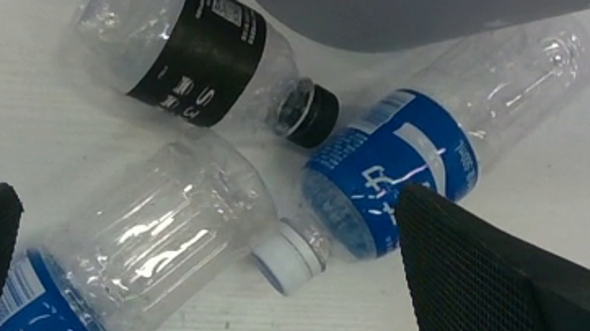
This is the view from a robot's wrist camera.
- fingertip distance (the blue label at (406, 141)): 177 millimeters
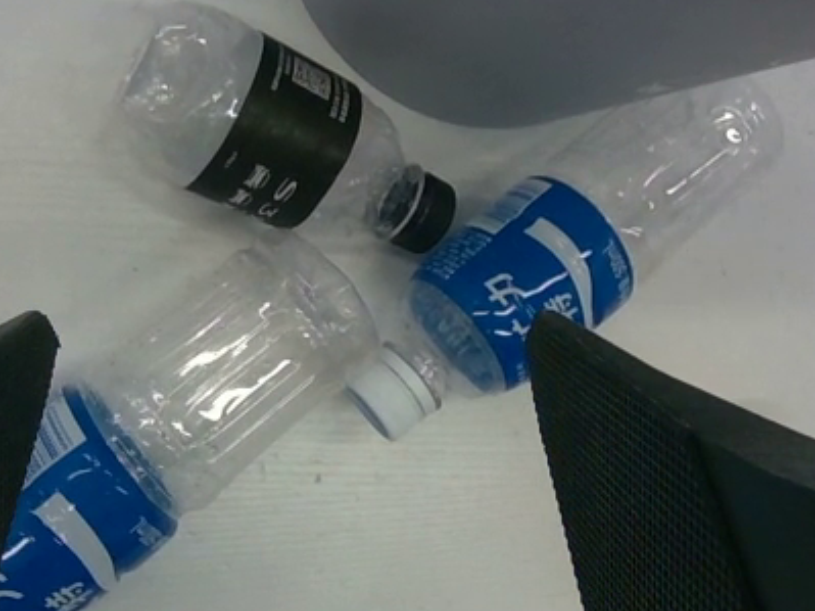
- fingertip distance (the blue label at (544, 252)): 172 millimeters
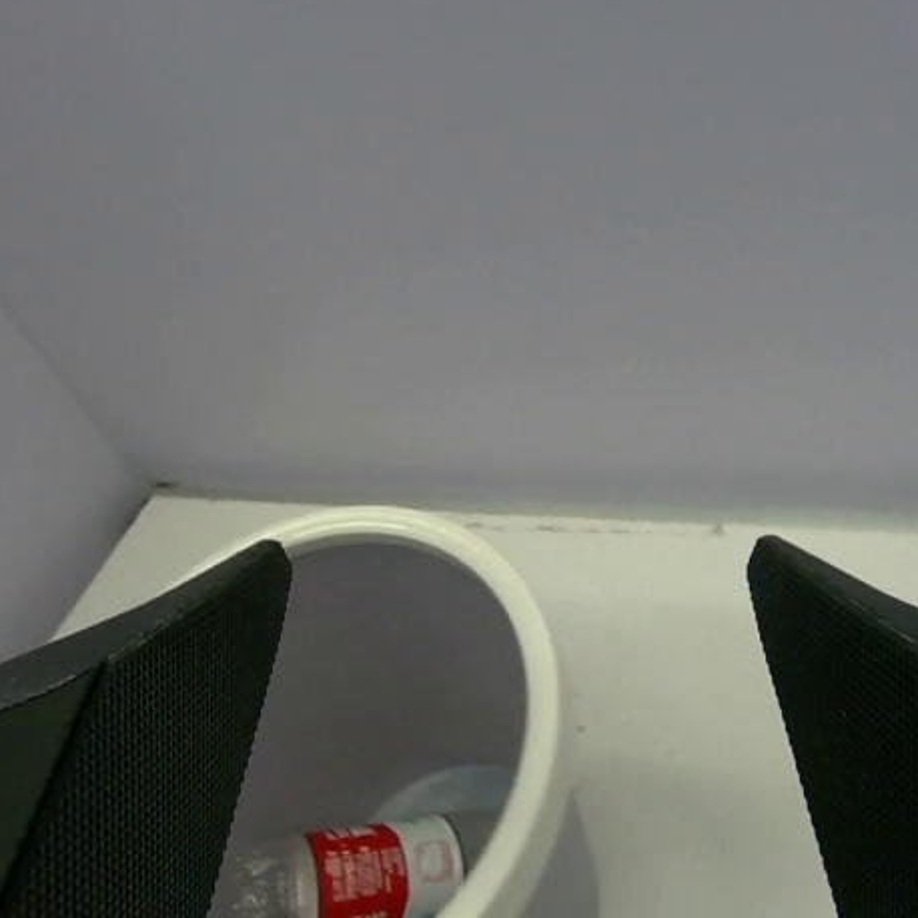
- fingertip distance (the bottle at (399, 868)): 382 millimeters
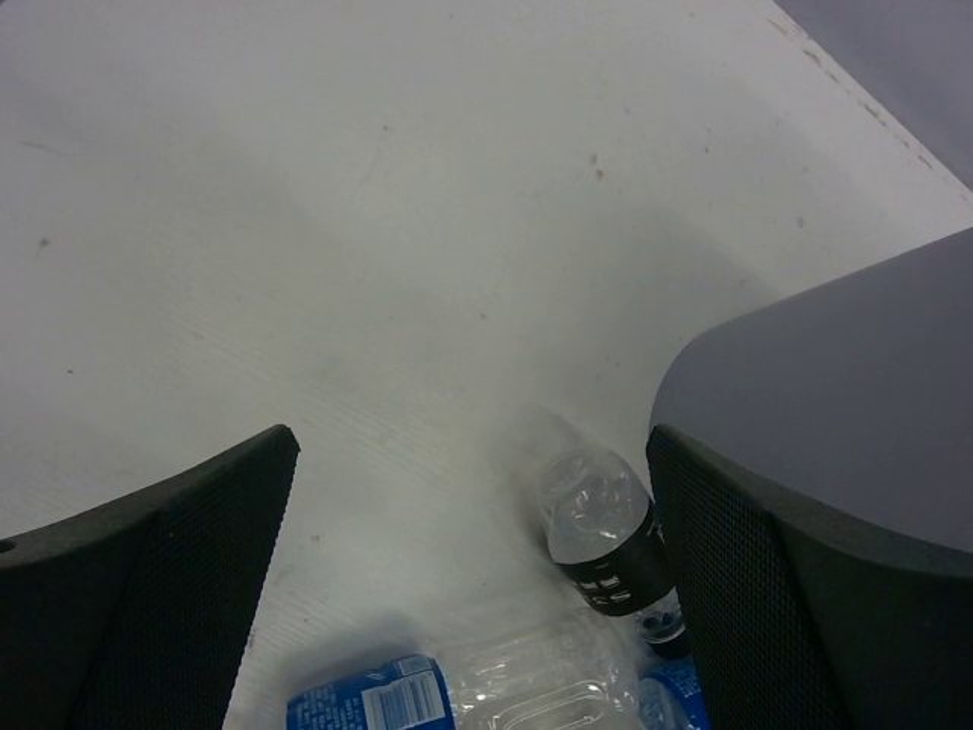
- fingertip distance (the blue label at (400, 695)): 171 millimeters
